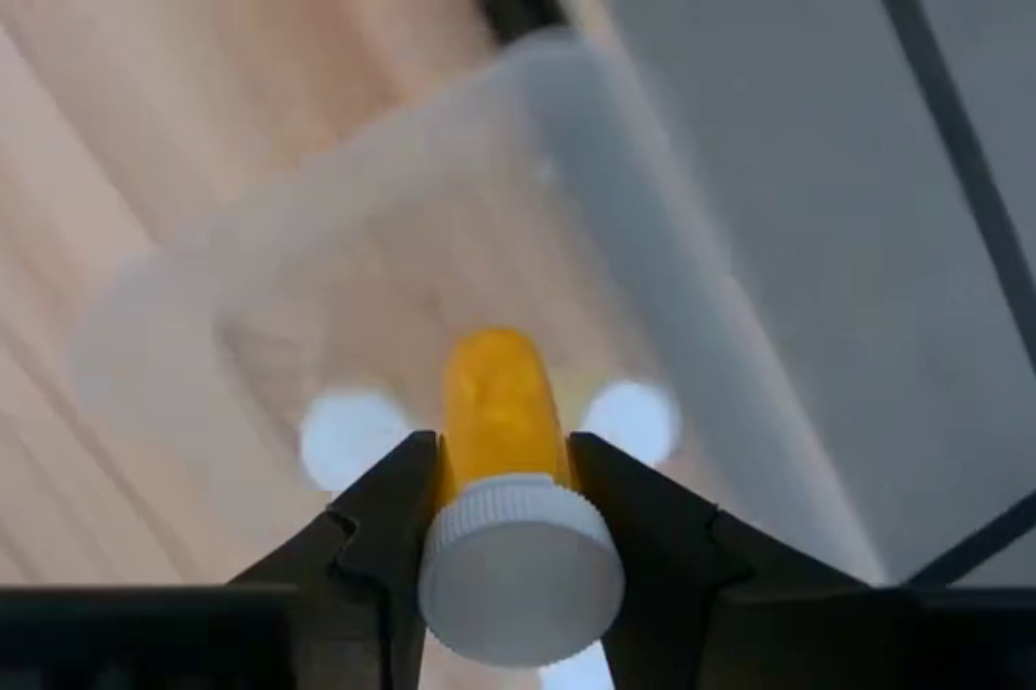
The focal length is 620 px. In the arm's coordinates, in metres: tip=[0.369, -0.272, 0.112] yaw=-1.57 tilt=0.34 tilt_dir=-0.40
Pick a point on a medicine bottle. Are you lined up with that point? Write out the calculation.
Medicine bottle: at (497, 405)
Going straight down, the gripper lands at: (511, 452)
Error right in the image ≈ -0.003 m
Error up in the image ≈ 0.009 m
Image right, in the arm's axes = (cos(yaw), sin(yaw)) = (cos(-1.57), sin(-1.57)) = (0.001, -1.000)
Image up, in the arm's axes = (-sin(yaw), cos(yaw)) = (1.000, 0.001)
Move = error right · image right + error up · image up = -0.003 · (0.001, -1.000) + 0.009 · (1.000, 0.001) = (0.009, 0.003) m
Target = tip + move = (0.369, -0.272) + (0.009, 0.003) = (0.378, -0.269) m
Length of the move = √(0.009² + 0.003²) = 0.009 m
Lined up (within 0.02 m)? 0.009 < 0.02, so yes
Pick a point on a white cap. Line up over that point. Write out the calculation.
White cap: at (517, 564)
Going straight down, the gripper lands at: (511, 452)
Error right in the image ≈ -0.007 m
Error up in the image ≈ -0.007 m
Image right, in the arm's axes = (cos(yaw), sin(yaw)) = (cos(-1.57), sin(-1.57)) = (0.001, -1.000)
Image up, in the arm's axes = (-sin(yaw), cos(yaw)) = (1.000, 0.001)
Move = error right · image right + error up · image up = -0.007 · (0.001, -1.000) + (-0.007) · (1.000, 0.001) = (-0.007, 0.007) m
Target = tip + move = (0.369, -0.272) + (-0.007, 0.007) = (0.362, -0.265) m
Length of the move = √((-0.007)² + 0.007²) = 0.010 m
Lined up before moving (within 0.02 m)? 0.010 < 0.02, so yes
